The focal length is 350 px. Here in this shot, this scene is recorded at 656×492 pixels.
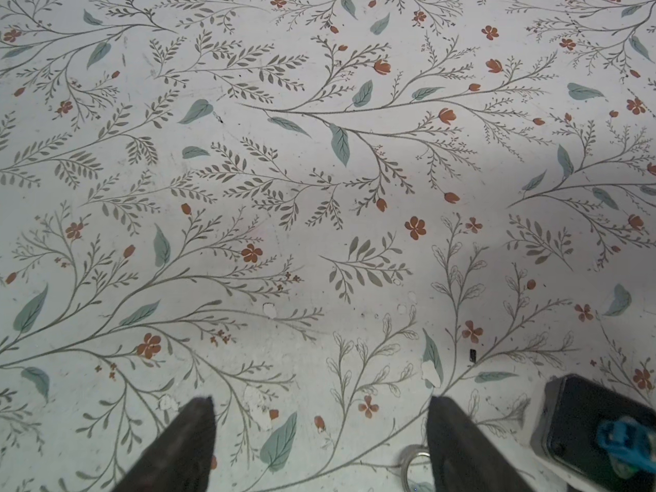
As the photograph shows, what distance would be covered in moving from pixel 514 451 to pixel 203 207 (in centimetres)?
26.5

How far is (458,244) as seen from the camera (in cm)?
26.8

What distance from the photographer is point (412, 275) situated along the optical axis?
260 millimetres

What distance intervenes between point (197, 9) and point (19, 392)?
33.7cm

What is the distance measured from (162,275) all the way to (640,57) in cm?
46.8

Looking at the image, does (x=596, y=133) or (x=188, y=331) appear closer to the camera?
(x=188, y=331)

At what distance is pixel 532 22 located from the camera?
0.336m

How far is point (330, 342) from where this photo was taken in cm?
24.5

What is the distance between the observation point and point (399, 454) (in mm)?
228

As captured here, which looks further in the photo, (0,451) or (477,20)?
(477,20)

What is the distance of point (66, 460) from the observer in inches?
8.71

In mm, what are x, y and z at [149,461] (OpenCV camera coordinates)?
(-36, 40, 72)

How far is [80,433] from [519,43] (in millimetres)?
466

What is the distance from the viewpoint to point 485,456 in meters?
0.075

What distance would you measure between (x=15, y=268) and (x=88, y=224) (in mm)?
57

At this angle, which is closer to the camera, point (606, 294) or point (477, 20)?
point (606, 294)

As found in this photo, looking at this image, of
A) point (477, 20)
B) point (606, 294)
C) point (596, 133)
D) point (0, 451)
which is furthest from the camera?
point (477, 20)

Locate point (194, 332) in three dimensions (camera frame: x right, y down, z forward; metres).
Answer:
(-0.094, 0.055, 0.244)

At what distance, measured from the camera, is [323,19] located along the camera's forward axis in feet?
1.086

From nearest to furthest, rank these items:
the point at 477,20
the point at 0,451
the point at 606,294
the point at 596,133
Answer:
the point at 0,451, the point at 606,294, the point at 596,133, the point at 477,20

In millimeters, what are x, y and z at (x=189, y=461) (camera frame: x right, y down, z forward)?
(-32, 46, 82)

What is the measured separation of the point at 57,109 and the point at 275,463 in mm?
322

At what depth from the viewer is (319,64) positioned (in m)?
0.314
